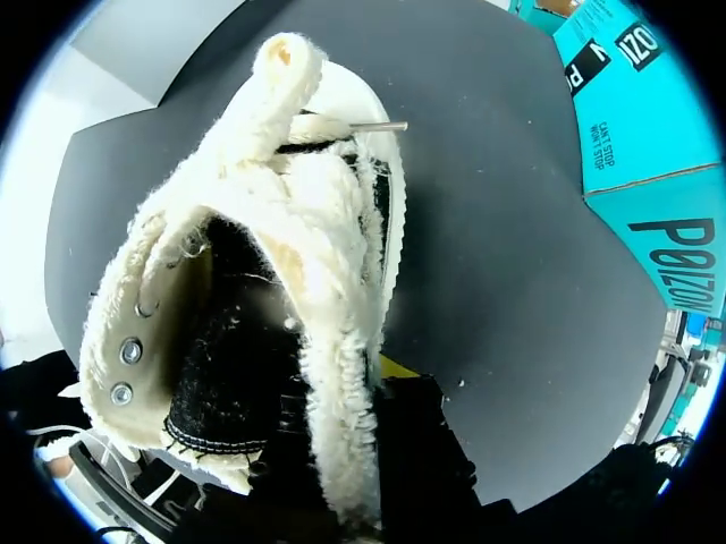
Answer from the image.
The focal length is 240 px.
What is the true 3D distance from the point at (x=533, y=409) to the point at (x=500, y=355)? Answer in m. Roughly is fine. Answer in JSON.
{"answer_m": 0.08}

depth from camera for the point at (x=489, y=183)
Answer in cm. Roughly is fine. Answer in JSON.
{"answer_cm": 13}

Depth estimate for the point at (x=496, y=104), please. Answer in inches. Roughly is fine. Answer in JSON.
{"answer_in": 5}

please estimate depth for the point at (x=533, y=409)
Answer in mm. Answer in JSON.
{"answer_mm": 134}

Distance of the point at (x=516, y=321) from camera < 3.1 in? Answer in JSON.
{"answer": false}

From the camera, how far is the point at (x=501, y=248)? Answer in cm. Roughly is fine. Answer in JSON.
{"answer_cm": 13}

